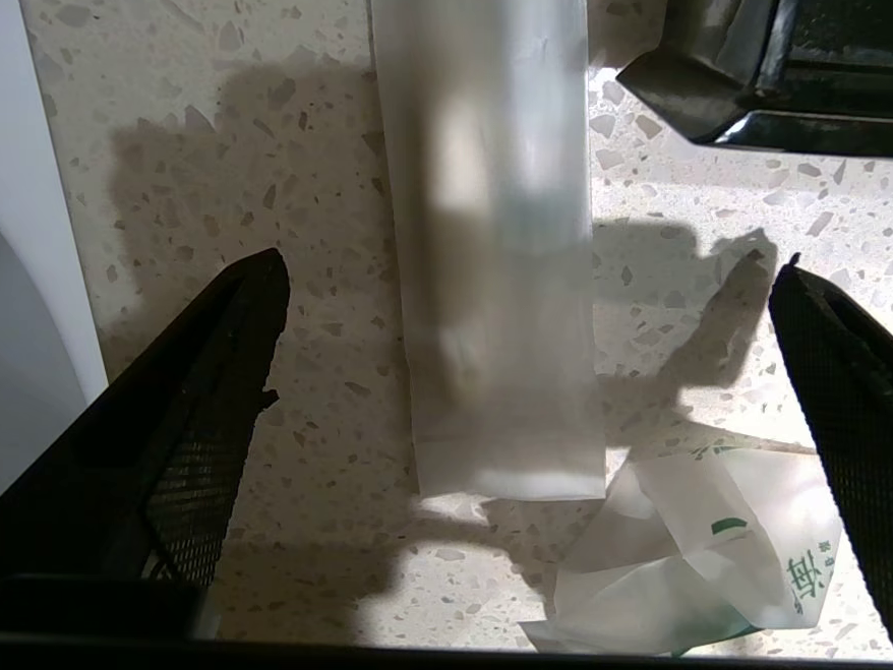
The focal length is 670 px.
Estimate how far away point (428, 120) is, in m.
0.120
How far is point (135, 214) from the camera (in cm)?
12.6
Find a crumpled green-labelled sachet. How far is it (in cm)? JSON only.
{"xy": [709, 557], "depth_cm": 13.2}
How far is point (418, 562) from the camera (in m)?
0.169
